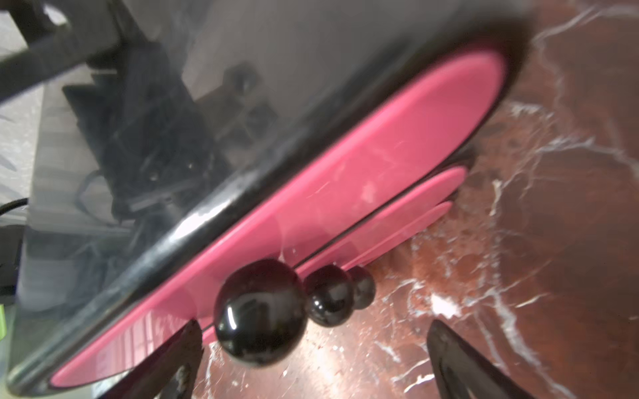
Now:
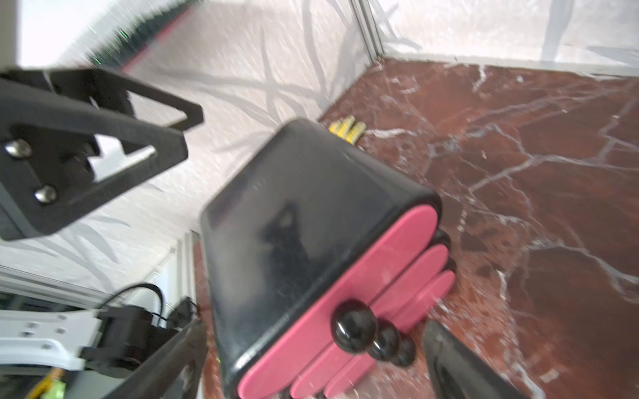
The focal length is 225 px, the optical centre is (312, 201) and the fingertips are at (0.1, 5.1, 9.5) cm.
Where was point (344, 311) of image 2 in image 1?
[243, 290]
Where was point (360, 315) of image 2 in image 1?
[278, 299]
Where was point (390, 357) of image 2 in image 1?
[341, 319]
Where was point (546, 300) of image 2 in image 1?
[547, 216]
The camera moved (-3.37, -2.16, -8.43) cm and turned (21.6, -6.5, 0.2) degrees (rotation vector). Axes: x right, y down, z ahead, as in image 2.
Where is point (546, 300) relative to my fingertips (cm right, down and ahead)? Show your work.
Match in image 1: (547, 216)
Lens distortion: small
With the camera's turn undone = (547, 216) rotated by (-21.6, 6.5, -0.2) degrees = (641, 317)
Shift in x = 641 - 546 = 95 px
Pixels from centre = 641 - 312 = 329 px
Depth = (focal length · move right - pixels from centre · move ahead) / shift = (225 · (-3.37) - 329 · (-8.43)) / 95 = (-758.25 - (-2773.47)) / 95 = 2015.22 / 95 = 21.2 cm
Right of the camera ≈ 22.3 cm
Down from the camera ≈ 8.7 cm
From the fingertips = (right, down, depth) - fingertips = (22.3, 8.7, 21.2) - (0.1, 5.1, 9.5) = (22.2, 3.6, 11.7) cm
Between the fingers? no
